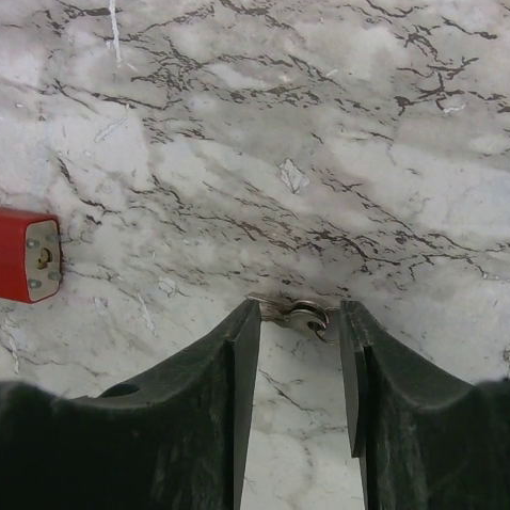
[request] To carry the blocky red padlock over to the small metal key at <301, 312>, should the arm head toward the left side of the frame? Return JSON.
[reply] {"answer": "no"}
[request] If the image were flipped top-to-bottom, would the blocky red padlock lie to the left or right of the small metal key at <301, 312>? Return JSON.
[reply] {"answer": "left"}
